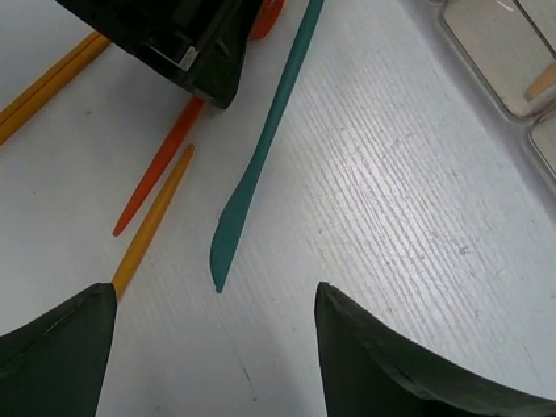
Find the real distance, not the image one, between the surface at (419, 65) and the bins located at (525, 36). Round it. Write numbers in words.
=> Five centimetres
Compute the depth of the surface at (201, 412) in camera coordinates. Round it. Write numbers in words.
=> Twenty-six centimetres
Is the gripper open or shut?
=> The gripper is open.
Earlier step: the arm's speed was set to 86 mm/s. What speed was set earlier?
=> 86 mm/s
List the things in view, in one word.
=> Utensils
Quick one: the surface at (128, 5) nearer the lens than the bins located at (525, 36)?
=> Yes
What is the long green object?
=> A plastic knife
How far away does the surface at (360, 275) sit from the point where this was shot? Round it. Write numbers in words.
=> Twenty-seven centimetres
